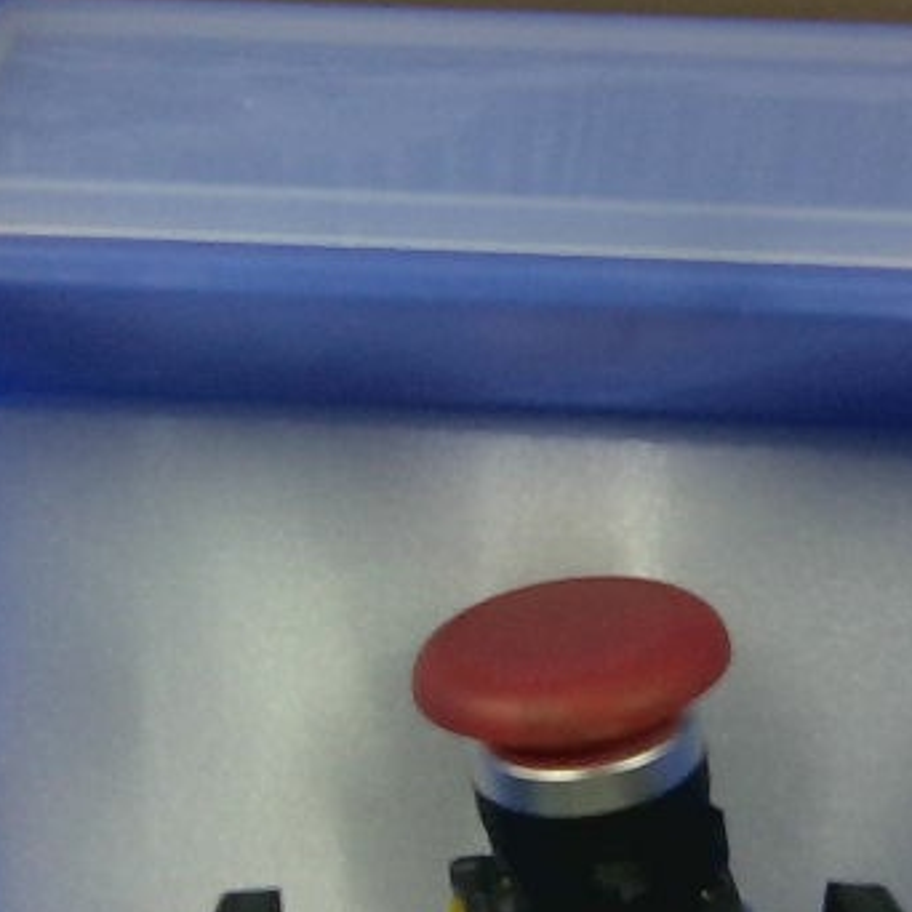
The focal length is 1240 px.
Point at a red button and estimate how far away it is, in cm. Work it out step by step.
Position in the image: (569, 670)
Edge pixels: (414, 670), (724, 670)
Span in the image = 724 - 414 = 310 px
Actual span: about 3.8 cm
Depth = focal length * actual span / span in the image = 1240 * 3.8 / 310 = 15.2 cm
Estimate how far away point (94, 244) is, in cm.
12.7
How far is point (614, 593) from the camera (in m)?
0.162
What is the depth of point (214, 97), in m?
0.136
